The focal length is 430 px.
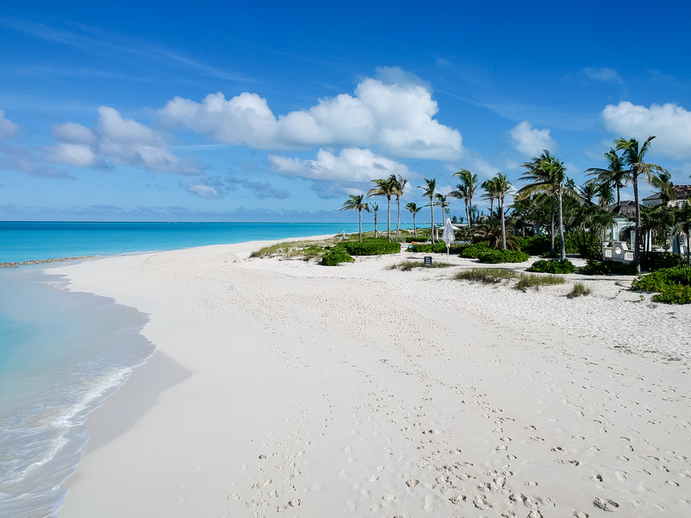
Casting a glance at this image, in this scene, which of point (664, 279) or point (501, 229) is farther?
point (501, 229)

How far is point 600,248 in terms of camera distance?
90.0 feet

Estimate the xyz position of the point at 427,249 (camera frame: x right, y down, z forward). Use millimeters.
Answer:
(6769, -778, 35563)

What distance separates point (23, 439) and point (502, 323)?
429 inches

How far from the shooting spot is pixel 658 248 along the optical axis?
109 feet

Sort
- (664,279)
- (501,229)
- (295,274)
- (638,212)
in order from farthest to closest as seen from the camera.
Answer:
(501,229) > (295,274) > (638,212) > (664,279)

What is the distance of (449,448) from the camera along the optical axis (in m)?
5.58

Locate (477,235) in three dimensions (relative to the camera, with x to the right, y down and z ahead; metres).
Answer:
(10.88, -1.90, 35.46)

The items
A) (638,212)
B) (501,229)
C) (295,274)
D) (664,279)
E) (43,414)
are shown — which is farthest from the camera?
(501,229)

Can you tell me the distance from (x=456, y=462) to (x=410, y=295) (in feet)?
38.7

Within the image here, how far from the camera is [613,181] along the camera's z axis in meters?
20.8

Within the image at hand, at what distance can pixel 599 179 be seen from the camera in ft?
68.6

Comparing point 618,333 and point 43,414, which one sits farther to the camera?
point 618,333

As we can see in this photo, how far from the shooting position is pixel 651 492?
455 cm

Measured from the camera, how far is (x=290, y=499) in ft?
15.3

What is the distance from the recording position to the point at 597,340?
10.2 meters

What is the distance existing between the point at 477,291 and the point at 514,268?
7.84m

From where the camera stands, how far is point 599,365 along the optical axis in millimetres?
8531

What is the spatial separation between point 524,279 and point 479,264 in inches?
370

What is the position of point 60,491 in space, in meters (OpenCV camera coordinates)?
(-3.45, 2.82, 5.21)

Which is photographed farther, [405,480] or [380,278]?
[380,278]

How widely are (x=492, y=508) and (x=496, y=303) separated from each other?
11.1m

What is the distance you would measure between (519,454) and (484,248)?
26.2m
